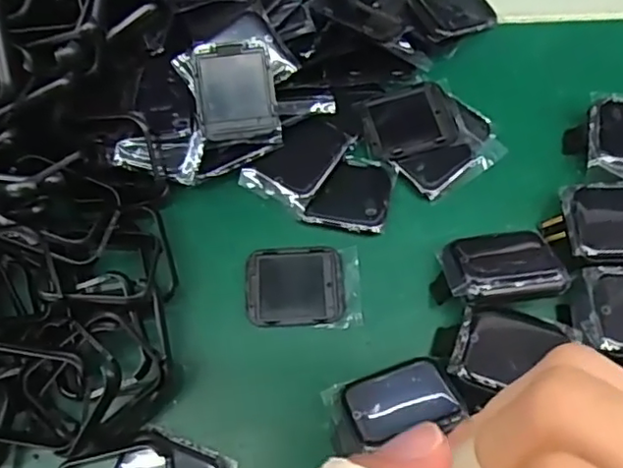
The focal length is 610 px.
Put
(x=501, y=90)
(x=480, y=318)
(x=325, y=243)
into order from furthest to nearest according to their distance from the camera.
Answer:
1. (x=501, y=90)
2. (x=325, y=243)
3. (x=480, y=318)

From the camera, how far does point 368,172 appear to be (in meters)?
0.269

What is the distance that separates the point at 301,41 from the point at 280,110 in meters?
0.035

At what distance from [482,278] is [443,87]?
9.7 centimetres

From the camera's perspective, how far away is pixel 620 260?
241mm

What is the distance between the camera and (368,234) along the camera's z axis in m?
0.259

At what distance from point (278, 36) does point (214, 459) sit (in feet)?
0.568

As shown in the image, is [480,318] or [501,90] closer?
[480,318]

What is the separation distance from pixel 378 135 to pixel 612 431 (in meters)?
0.187

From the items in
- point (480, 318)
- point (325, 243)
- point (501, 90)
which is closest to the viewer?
point (480, 318)

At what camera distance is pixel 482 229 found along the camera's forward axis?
10.31 inches

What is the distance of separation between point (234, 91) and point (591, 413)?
0.627 ft

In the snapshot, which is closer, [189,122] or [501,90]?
[189,122]

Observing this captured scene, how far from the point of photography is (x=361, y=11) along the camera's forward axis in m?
0.287

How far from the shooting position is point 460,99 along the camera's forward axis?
0.914 ft

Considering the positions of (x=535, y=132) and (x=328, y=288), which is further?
(x=535, y=132)

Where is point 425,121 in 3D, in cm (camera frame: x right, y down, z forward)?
(5.1, -5.0, 27.1)

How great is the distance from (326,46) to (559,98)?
0.114 m

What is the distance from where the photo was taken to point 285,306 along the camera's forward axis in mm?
252

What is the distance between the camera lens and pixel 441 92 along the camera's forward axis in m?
0.277

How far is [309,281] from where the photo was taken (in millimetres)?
259

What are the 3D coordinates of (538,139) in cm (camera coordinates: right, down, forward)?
(10.4, -4.3, 27.7)

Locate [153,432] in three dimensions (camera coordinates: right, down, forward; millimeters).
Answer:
(-60, 75, 231)
